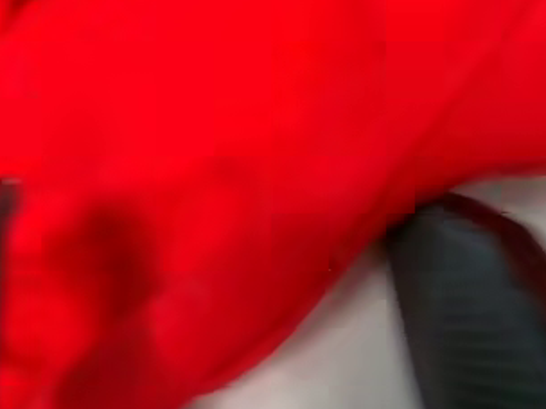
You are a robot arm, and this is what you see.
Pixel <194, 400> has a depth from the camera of 116 millimeters.
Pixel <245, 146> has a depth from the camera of 104 millimeters.
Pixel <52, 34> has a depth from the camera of 130 millimeters.
